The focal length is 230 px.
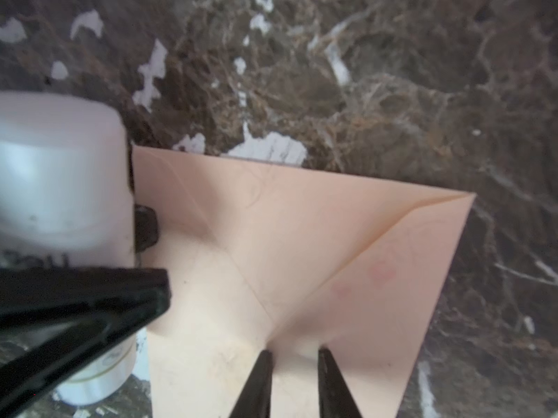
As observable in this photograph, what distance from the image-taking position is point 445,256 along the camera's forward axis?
0.074 m

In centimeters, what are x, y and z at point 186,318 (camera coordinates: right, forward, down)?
(-3.8, 10.0, 4.3)

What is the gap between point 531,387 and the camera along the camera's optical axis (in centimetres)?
8.4

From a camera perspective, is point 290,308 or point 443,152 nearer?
point 443,152

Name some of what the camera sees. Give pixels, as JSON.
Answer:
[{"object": "white glue stick", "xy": [43, 162]}]

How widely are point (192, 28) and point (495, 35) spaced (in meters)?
0.084

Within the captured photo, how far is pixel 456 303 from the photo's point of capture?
8.0cm

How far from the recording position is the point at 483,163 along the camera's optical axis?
2.64 inches

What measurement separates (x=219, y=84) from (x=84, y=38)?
0.045 metres

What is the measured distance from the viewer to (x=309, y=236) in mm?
80

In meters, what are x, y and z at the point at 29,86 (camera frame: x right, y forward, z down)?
(-0.085, 0.086, -0.039)

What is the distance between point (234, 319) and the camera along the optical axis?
95mm

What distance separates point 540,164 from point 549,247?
2.6 centimetres

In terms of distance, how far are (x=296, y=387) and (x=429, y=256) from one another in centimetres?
7.4

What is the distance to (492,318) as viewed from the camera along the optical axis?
0.260 ft

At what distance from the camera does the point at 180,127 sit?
3.17 inches
